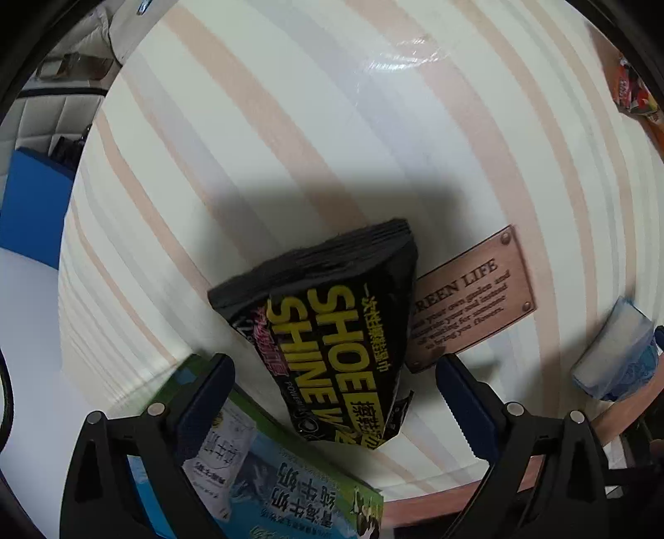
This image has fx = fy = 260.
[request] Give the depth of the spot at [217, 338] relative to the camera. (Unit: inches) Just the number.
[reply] 4.3
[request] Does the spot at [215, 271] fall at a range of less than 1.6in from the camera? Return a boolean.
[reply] false
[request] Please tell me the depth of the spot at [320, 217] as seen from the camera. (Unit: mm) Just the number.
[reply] 78
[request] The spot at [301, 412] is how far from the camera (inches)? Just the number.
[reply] 4.0
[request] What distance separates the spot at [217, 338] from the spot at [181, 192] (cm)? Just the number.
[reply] 6.8
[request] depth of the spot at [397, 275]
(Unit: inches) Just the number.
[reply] 2.7
